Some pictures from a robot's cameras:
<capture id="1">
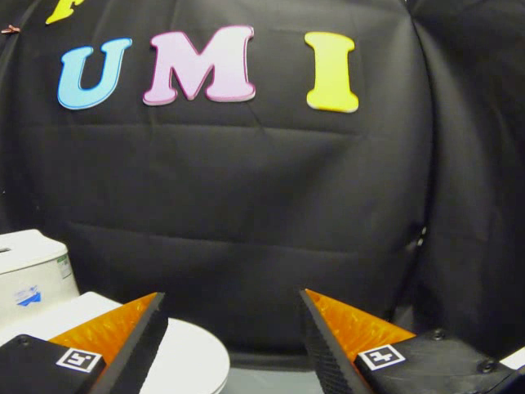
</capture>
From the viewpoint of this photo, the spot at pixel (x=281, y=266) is 74.5 cm away.
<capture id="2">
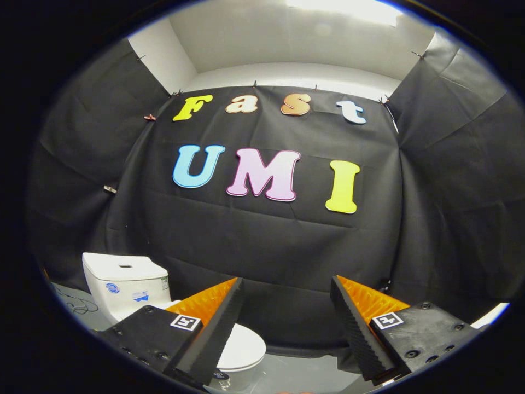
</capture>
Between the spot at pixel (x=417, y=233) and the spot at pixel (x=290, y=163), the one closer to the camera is the spot at pixel (x=417, y=233).
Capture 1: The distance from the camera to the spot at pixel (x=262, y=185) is 72.9 cm.
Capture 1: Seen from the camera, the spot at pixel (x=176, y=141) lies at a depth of 73.0 cm.
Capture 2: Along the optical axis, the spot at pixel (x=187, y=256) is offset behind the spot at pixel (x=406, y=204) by 17.4 cm.
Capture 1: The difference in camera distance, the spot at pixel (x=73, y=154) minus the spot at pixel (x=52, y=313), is 33.9 cm.
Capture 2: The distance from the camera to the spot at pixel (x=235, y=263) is 78.9 cm.
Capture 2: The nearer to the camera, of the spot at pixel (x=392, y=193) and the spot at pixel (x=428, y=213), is the spot at pixel (x=428, y=213).
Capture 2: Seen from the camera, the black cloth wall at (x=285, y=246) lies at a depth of 77.1 cm.
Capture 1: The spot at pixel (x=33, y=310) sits 38.0 cm from the camera.
